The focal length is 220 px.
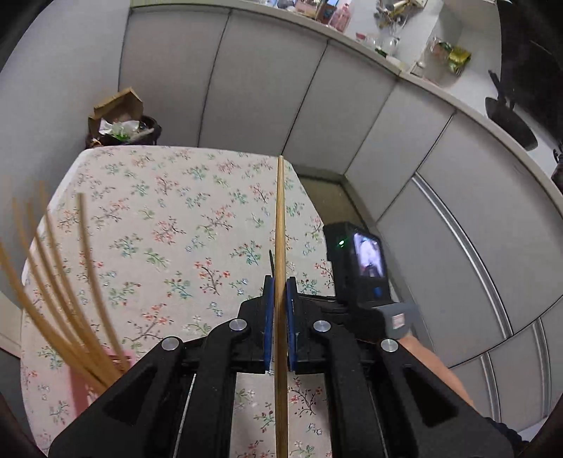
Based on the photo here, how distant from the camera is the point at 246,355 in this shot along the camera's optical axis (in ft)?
0.226

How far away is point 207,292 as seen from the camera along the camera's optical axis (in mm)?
282

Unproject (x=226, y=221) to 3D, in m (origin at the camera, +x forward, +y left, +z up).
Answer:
(0.376, 0.098, 0.016)

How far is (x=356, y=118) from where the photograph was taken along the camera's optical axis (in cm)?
91.8

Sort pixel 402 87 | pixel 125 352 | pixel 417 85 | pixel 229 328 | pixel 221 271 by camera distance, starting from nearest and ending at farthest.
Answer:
pixel 229 328 < pixel 125 352 < pixel 221 271 < pixel 417 85 < pixel 402 87

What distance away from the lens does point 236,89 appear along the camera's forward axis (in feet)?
2.366

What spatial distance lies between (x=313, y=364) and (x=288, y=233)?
1.128ft

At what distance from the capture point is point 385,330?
0.137 metres

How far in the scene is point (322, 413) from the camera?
0.206 metres

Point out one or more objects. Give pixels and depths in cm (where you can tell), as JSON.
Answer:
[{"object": "light wooden chopstick", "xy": [280, 218]}, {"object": "floral tablecloth", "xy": [169, 247], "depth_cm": 30.4}, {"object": "cardboard box", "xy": [120, 116], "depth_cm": 53.4}]

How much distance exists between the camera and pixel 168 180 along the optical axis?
1.273ft

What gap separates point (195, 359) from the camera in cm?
6.5

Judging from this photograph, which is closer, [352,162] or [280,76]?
[280,76]

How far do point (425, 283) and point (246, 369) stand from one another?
84.0cm

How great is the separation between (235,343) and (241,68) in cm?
89.2

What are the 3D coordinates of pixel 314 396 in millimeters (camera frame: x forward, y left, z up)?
(223, -44, -219)

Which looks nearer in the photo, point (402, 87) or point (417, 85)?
point (417, 85)

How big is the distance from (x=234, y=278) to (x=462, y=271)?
71.7cm
